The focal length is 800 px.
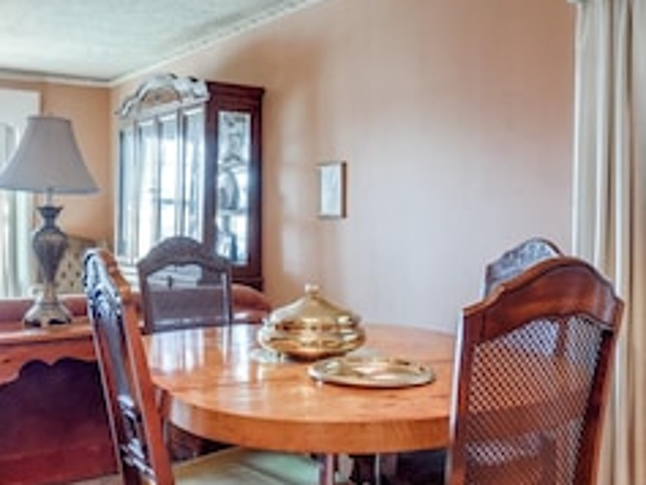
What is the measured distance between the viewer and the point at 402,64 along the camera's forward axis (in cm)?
384

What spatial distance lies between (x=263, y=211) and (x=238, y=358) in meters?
2.78

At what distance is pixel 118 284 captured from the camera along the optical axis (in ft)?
5.89

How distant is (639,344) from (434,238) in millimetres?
1173

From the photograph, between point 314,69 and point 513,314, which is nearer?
point 513,314

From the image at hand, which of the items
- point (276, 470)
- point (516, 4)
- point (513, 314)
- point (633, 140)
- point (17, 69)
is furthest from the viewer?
point (17, 69)

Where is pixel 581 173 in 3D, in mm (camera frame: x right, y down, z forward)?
(916, -251, 2830)

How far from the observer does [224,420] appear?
1578mm

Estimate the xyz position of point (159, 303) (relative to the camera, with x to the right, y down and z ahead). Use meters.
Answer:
(-0.63, 0.23, 3.12)

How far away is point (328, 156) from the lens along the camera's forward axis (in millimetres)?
4364

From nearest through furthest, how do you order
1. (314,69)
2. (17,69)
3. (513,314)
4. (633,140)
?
(513,314) < (633,140) < (314,69) < (17,69)

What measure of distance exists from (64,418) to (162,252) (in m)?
0.94

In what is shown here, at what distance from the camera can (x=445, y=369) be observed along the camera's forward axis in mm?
2064

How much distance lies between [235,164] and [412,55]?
1.54 m

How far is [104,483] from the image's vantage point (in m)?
3.52

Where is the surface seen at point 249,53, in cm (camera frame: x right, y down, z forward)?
(-47, -122, 509)

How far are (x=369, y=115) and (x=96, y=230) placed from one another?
165 inches

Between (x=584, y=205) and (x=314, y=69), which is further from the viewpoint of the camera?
(x=314, y=69)

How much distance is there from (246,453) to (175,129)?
10.5 feet

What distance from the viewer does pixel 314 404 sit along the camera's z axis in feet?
5.41

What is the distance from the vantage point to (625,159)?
105 inches

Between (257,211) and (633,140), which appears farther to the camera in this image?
(257,211)

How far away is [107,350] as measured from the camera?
6.76 feet
